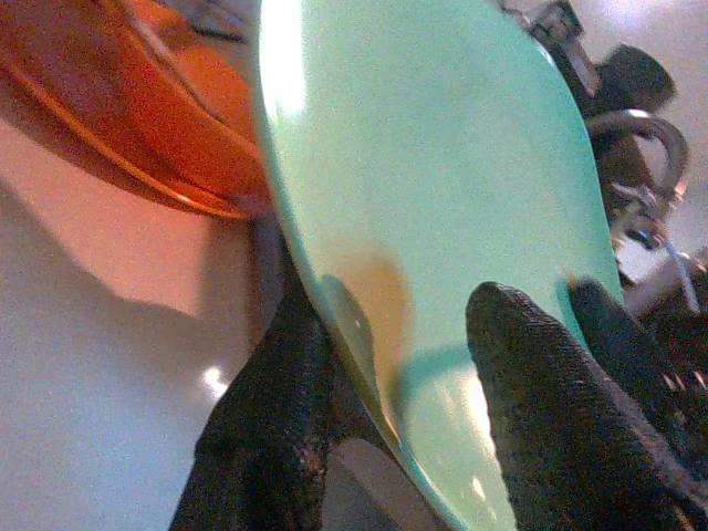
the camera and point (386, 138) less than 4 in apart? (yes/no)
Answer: No.
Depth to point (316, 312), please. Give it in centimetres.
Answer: It's roughly 8.0 cm from the lens.
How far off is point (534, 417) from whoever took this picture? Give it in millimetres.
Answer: 69 mm.
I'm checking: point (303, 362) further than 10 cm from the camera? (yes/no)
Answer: No.
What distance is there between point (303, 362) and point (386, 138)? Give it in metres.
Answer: About 0.082 m.
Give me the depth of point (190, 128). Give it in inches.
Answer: Depth: 9.4 in.
